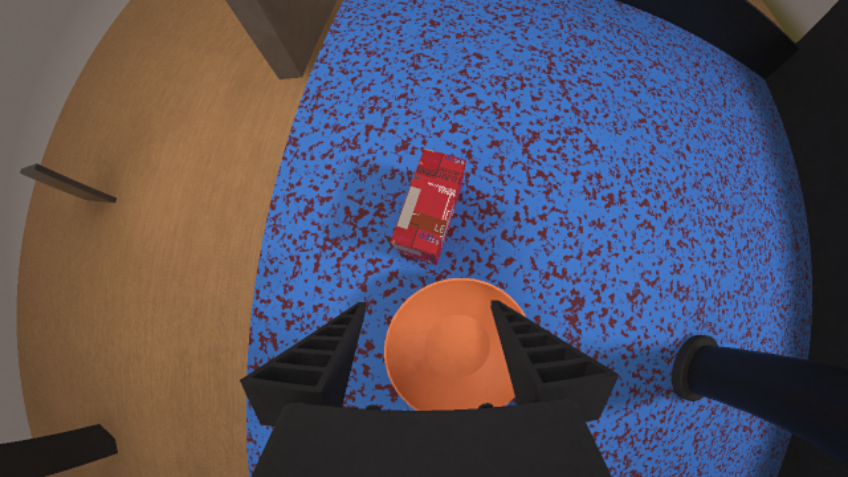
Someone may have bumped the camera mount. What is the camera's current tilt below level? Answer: ~78 deg.
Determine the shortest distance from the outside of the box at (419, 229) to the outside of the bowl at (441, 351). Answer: ~1.9 centimeters.
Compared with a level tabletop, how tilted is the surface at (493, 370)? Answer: ~39 deg.
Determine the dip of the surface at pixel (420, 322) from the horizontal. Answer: ~40 deg.
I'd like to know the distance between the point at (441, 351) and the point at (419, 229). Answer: ~13.1 centimeters.
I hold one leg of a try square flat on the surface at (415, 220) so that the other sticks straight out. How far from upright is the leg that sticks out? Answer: ~0 deg.
